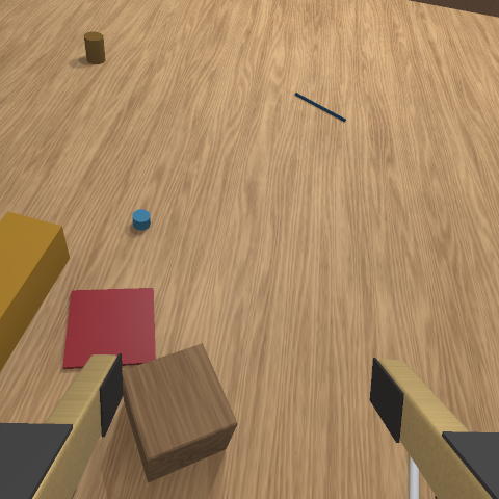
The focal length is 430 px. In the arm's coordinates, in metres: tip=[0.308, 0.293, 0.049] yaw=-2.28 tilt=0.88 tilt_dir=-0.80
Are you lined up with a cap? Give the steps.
Cap: at (141, 219)
Going straight down, the gripper lands at: (212, 460)
Offset right in the picture ≈ -0.070 m
Offset up in the picture ≈ 0.192 m
Picture right, in the arm's axes = (cos(yaw), sin(yaw)) = (cos(-2.28), sin(-2.28)) = (-0.651, -0.759)
Picture up, in the arm's axes = (-sin(yaw), cos(yaw)) = (0.759, -0.651)
Move = offset right · picture right + offset up · picture up = -0.070 · (-0.651, -0.759) + 0.192 · (0.759, -0.651) = (0.191, -0.072) m
Target = tip + move = (0.308, 0.293) + (0.191, -0.072) = (0.499, 0.221) m
Length of the move = √(0.191² + (-0.072)²) = 0.204 m
Lined up (within 0.02 m)? 0.204 ≥ 0.02, so no
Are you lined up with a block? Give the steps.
Block: at (177, 411)
Going straight down, the gripper lands at: (212, 460)
Offset right in the picture ≈ -0.026 m
Offset up in the picture ≈ 0.012 m
Picture right, in the arm's axes = (cos(yaw), sin(yaw)) = (cos(-2.28), sin(-2.28)) = (-0.651, -0.759)
Picture up, in the arm's axes = (-sin(yaw), cos(yaw)) = (0.759, -0.651)
Move = offset right · picture right + offset up · picture up = -0.026 · (-0.651, -0.759) + 0.012 · (0.759, -0.651) = (0.026, 0.012) m
Target = tip + move = (0.308, 0.293) + (0.026, 0.012) = (0.334, 0.305) m
Length of the move = √(0.026² + 0.012²) = 0.029 m
Lined up (within 0.02 m)? 0.029 ≥ 0.02, so no
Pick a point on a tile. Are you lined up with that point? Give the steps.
Tile: at (110, 325)
Going straight down, the gripper lands at: (212, 460)
Offset right in the picture ≈ -0.080 m
Offset up in the picture ≈ 0.088 m
Picture right, in the arm's axes = (cos(yaw), sin(yaw)) = (cos(-2.28), sin(-2.28)) = (-0.651, -0.759)
Picture up, in the arm's axes = (-sin(yaw), cos(yaw)) = (0.759, -0.651)
Move = offset right · picture right + offset up · picture up = -0.080 · (-0.651, -0.759) + 0.088 · (0.759, -0.651) = (0.119, 0.003) m
Target = tip + move = (0.308, 0.293) + (0.119, 0.003) = (0.427, 0.296) m
Length of the move = √(0.119² + 0.003²) = 0.119 m
Lined up (within 0.02 m)? 0.119 ≥ 0.02, so no
